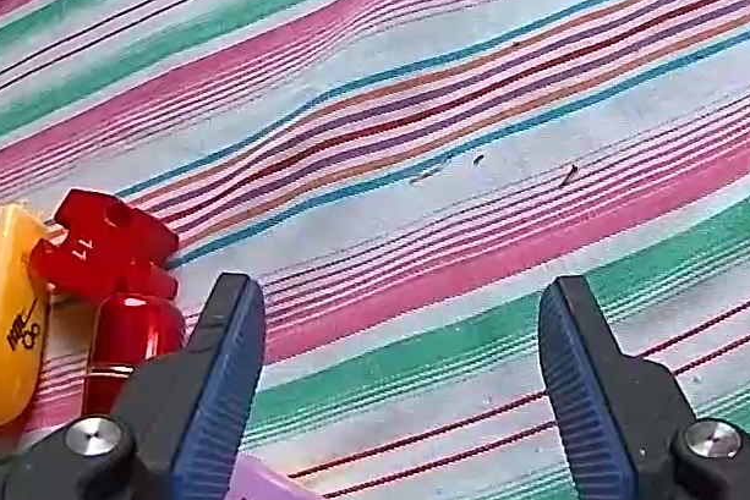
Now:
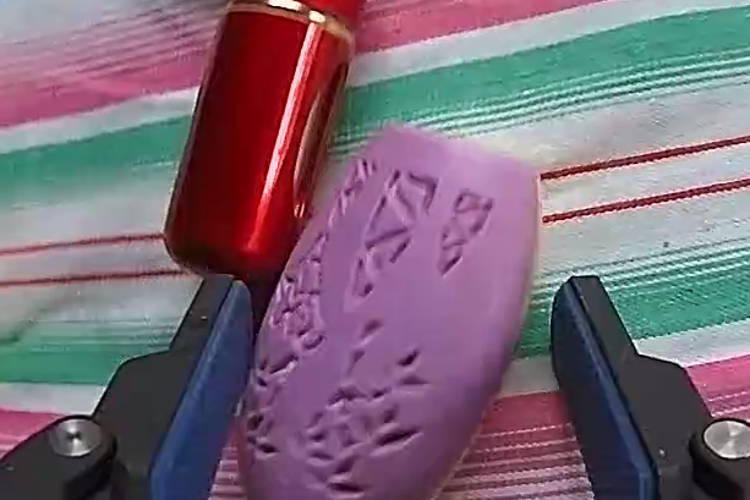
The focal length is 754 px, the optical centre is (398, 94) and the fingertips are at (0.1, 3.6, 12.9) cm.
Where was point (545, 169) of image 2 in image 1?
[315, 465]
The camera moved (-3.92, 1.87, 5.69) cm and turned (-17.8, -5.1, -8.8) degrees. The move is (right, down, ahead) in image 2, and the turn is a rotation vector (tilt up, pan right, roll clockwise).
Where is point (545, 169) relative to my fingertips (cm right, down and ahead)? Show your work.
In image 1: (315, 465)
Lens distortion: too large to triangulate
Estimated depth ≈ 13.3 cm
Right of the camera = (x − centre x) × depth ÷ focal length = (545 − 398) × 13.3 ÷ 754 = 2.6 cm
Down from the camera = (y − centre y) × depth ÷ focal length = (169 − 94) × 13.3 ÷ 754 = 1.3 cm
From the fingertips = (right, down, depth) − fingertips = (2.6, 1.3, 13.3) − (0.1, 3.6, 12.9) = (2.5, -2.3, 0.4) cm
If I closed now, would that point be between the fingertips? no
